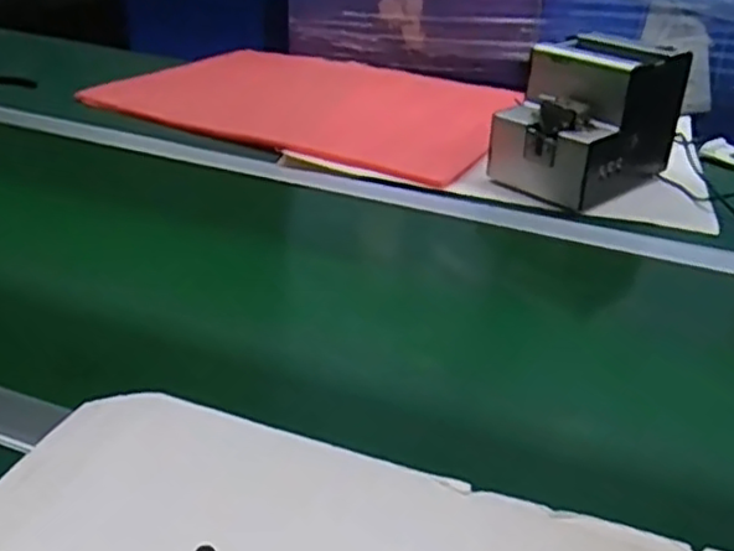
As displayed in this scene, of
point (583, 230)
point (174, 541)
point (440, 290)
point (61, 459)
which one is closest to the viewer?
point (174, 541)

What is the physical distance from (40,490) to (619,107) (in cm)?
64.0

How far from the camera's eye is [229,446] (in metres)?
0.45

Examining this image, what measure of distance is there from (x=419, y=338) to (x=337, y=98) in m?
0.63

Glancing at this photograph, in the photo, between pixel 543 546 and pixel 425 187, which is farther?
pixel 425 187

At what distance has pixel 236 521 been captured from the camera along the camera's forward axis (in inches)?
16.09

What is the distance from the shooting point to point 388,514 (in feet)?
1.38

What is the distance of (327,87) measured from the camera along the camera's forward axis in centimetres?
120.0

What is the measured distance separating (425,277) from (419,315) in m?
0.09

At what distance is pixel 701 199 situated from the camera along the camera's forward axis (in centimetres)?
83.5

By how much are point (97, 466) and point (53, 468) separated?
2.5cm

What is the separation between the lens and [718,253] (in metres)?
0.78

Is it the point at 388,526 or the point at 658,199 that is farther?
the point at 658,199

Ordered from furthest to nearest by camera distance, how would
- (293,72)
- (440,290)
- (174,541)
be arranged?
(440,290), (293,72), (174,541)

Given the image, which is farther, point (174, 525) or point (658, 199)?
point (658, 199)

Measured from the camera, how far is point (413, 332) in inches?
64.20

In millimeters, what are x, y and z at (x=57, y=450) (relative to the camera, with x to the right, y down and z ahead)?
(-182, 103, 451)

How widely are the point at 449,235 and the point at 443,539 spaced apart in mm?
1120

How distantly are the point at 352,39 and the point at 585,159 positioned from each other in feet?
2.02

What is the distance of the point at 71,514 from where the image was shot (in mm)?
412

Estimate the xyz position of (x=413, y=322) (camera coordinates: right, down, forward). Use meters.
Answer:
(0.099, 0.100, 1.626)

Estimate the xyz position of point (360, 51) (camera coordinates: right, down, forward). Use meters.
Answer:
(-0.011, -0.370, 1.264)

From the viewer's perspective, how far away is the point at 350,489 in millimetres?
432
